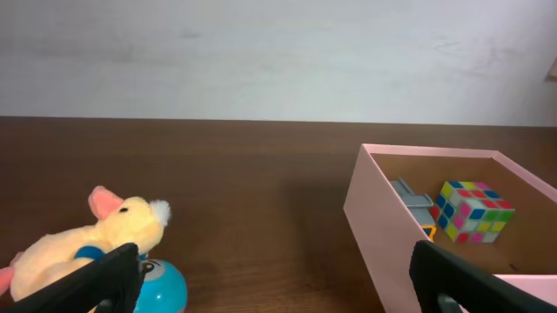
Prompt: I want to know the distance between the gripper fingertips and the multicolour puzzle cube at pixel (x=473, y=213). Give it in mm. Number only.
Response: 334

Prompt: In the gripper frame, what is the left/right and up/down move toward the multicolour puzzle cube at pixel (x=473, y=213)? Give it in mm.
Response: 231 to the right, 134 down

